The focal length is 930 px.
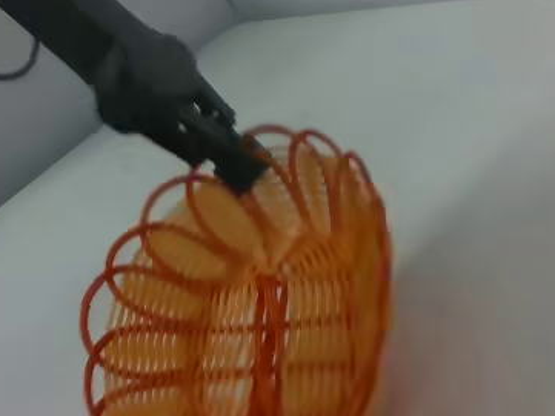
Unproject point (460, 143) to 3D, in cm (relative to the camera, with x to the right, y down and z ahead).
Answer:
(9.8, -3.5, 51.3)

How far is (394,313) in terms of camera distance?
416 mm

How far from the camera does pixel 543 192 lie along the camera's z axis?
1.428 ft

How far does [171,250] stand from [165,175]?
0.28m

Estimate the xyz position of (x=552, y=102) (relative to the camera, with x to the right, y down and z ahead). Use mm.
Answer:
(142, -55, 498)

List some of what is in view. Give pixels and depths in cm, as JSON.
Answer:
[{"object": "basket", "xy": [239, 361], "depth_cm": 40.1}]

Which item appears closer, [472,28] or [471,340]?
[471,340]

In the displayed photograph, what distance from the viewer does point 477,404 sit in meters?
0.35

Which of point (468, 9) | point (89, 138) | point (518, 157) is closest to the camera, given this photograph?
point (518, 157)

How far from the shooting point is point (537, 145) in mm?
472

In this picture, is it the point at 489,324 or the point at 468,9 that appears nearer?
the point at 489,324

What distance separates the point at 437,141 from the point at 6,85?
1.688 feet

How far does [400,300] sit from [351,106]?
0.774 feet

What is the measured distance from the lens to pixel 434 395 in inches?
14.21

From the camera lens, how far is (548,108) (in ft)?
1.62

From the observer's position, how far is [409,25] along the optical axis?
0.70 meters

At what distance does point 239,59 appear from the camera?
858 mm

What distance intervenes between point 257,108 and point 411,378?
0.38 m
